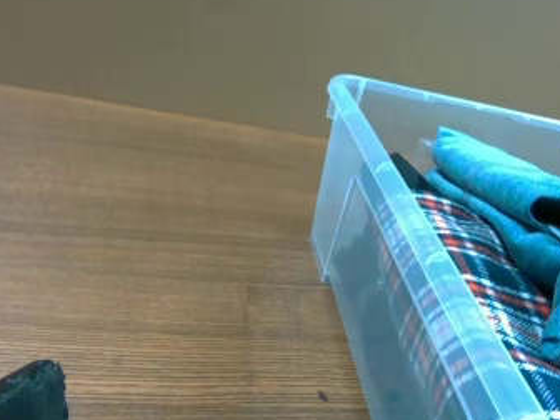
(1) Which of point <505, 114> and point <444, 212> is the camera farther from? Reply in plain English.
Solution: Point <505, 114>, by depth.
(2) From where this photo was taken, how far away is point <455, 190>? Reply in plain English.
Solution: Around 36.1 centimetres.
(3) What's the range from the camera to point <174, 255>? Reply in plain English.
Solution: Somewhere near 39.9 centimetres.
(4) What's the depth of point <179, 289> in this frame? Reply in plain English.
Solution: That's 37.2 centimetres.
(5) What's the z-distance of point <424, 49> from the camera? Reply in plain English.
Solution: It's roughly 58.6 centimetres from the lens.
